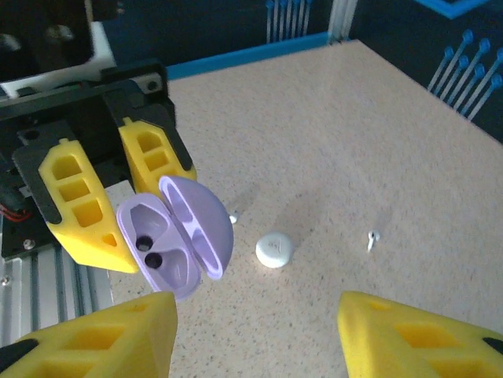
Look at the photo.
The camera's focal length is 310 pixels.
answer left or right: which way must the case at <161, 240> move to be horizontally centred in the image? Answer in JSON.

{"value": "right"}

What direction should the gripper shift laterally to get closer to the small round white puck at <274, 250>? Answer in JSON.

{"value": "right"}

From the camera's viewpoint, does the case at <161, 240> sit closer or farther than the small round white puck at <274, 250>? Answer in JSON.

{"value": "closer"}

